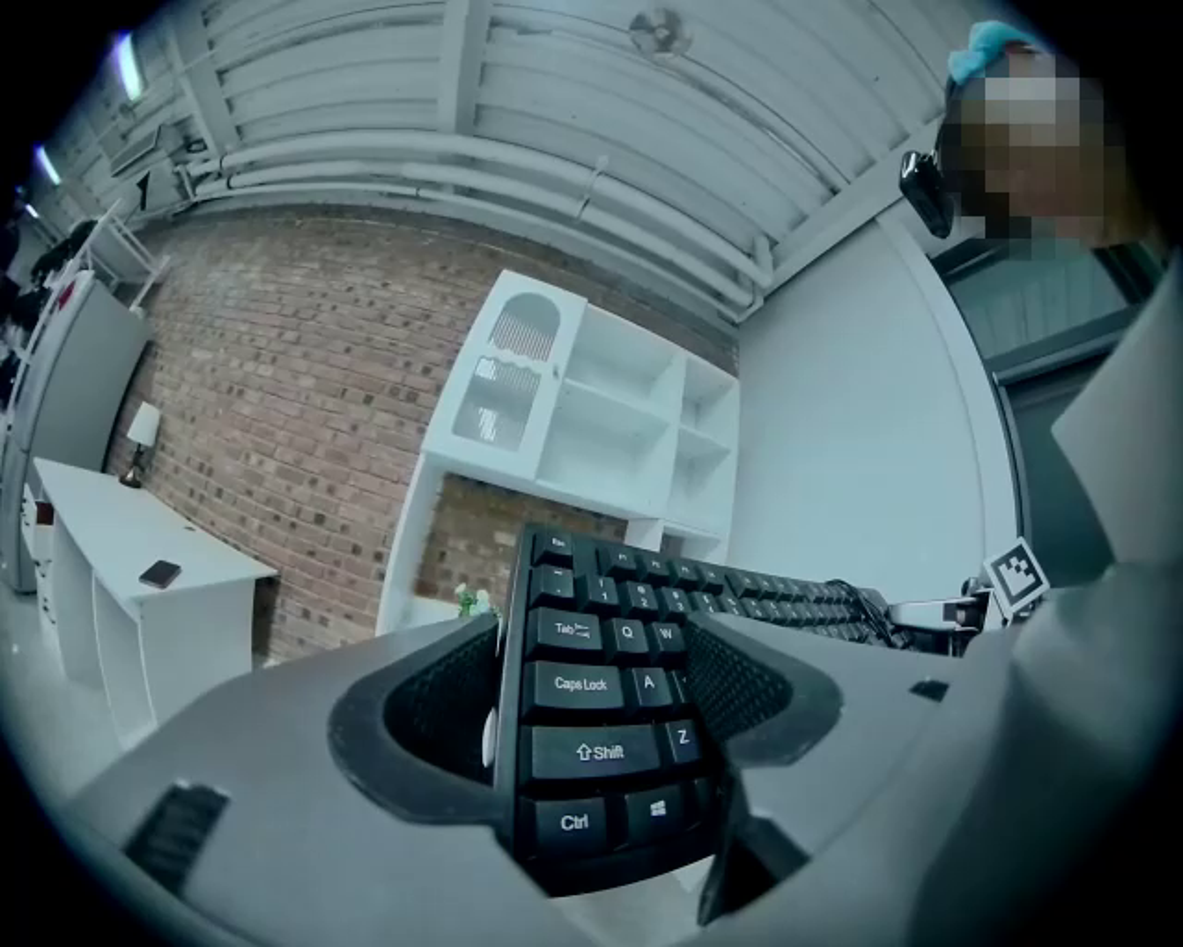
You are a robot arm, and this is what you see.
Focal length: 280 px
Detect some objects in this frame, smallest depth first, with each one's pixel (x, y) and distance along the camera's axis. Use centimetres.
1. green plant: [470, 603], 72.4 cm
2. white cabinet: [549, 393], 76.6 cm

